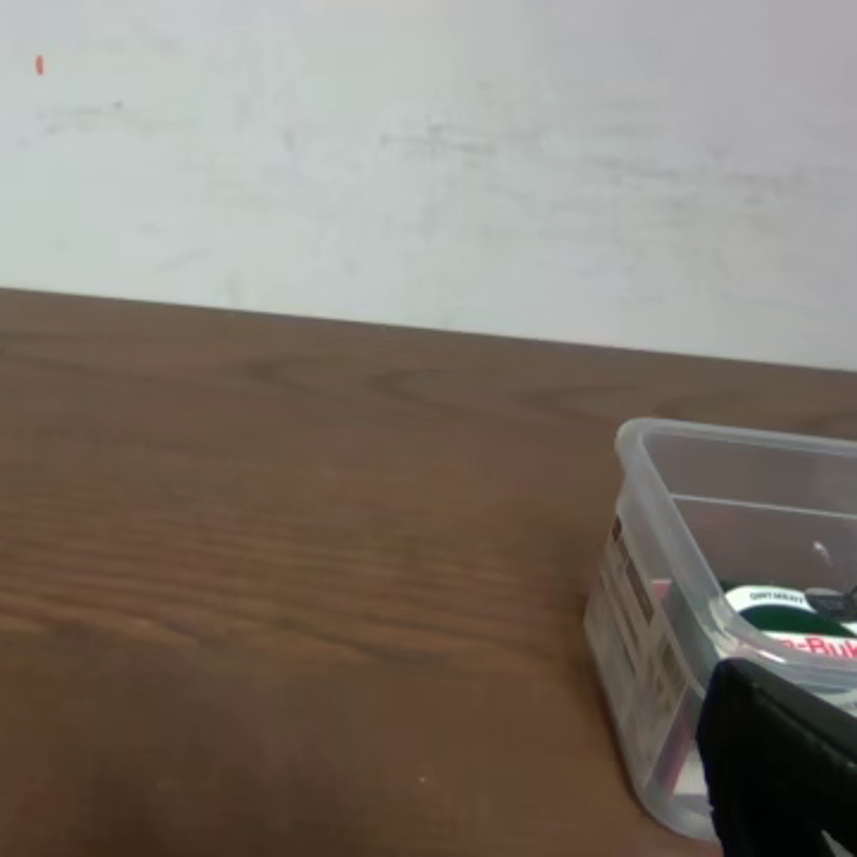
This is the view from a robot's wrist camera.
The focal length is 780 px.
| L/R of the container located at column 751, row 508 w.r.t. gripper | right |
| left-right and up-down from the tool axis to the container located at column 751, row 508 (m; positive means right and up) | [0.185, -0.102] |
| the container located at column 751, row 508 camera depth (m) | 0.328 |
